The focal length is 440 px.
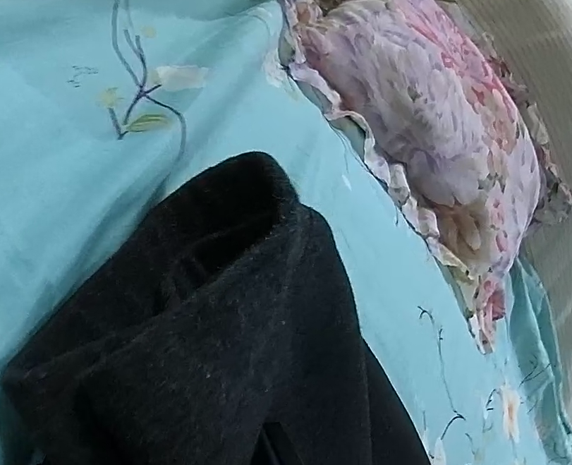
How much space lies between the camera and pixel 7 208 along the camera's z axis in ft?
0.338

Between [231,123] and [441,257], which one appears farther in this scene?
[441,257]

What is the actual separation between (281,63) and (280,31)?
0.027 meters

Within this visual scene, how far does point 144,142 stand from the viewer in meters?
0.146

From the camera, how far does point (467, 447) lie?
34.9 cm

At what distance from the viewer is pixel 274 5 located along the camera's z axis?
0.319m

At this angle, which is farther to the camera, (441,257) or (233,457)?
(441,257)

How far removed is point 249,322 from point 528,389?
0.739 m

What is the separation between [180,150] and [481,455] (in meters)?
0.417

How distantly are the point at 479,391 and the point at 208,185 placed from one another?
0.420m

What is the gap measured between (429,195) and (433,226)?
0.034 m

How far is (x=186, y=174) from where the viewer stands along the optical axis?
163mm

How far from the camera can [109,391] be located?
77 mm

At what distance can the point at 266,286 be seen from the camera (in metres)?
0.116

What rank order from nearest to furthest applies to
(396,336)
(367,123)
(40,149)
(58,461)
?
1. (58,461)
2. (40,149)
3. (396,336)
4. (367,123)

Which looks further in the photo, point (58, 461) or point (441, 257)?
point (441, 257)

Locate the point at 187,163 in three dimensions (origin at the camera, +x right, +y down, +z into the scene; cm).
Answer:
(-3.7, -2.7, 16.4)

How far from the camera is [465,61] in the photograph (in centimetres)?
45.6

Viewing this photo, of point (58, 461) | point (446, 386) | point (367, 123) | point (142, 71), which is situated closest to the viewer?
point (58, 461)

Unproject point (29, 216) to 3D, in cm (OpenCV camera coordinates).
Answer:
(-7.1, -0.7, 10.6)

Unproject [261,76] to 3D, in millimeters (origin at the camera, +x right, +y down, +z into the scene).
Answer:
(-12, -107, 286)

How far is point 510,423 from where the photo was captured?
533mm

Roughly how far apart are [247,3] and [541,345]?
0.658m
